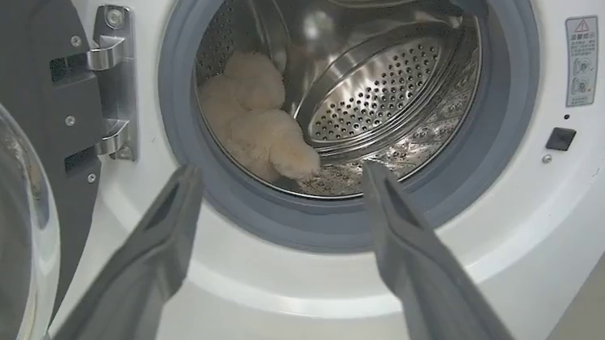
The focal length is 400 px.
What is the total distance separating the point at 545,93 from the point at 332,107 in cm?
43.9

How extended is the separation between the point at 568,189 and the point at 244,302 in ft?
1.185

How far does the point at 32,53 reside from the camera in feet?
0.789

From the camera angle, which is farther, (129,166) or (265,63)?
(265,63)

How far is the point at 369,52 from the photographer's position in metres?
0.712

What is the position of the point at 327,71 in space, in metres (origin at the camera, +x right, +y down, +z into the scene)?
(0.044, -0.181, 0.722)

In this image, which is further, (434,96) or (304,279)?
(434,96)

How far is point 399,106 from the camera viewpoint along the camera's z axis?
0.769 meters

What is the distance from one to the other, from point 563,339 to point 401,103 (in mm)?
567

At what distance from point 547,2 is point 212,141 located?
35.3cm

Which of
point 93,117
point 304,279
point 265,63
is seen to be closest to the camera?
point 93,117

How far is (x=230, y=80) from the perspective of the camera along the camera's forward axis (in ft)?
2.088

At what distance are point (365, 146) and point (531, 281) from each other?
1.319ft

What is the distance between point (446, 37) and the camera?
0.711 metres

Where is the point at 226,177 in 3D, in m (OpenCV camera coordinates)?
(-0.084, 0.008, 0.437)

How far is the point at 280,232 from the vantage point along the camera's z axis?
16.92 inches

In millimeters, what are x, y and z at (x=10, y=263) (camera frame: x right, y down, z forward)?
(-172, 55, 229)

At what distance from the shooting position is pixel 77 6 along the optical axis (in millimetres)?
299

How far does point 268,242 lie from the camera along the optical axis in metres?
0.439

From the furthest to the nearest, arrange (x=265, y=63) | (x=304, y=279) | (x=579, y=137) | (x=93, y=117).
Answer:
(x=265, y=63) > (x=304, y=279) > (x=579, y=137) > (x=93, y=117)

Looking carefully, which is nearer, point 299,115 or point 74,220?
point 74,220

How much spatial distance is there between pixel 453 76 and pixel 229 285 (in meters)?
0.538

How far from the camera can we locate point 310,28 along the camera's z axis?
678mm
